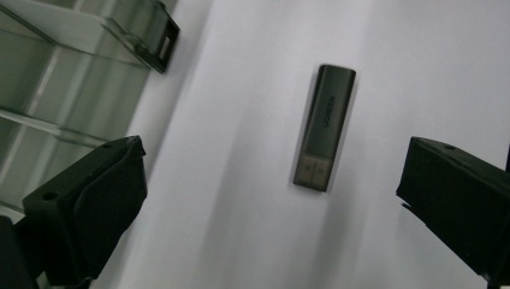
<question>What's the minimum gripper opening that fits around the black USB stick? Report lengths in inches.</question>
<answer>0.6</answer>
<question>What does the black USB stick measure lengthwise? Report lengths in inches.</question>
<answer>2.4</answer>
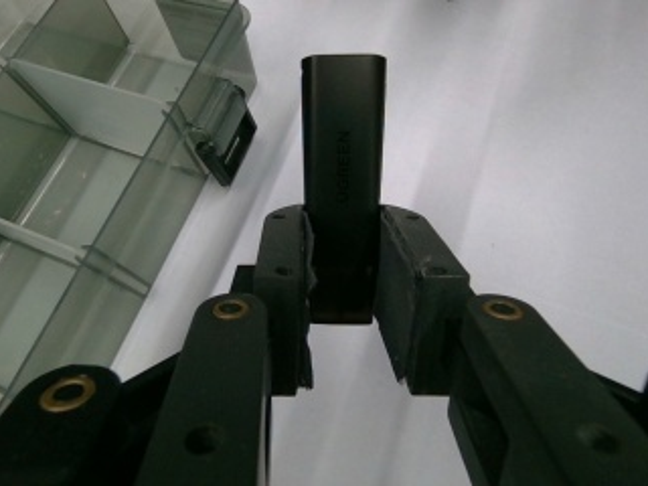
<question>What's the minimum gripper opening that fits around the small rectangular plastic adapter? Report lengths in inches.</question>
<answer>0.6</answer>
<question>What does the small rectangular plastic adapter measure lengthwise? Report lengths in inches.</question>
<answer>2.2</answer>
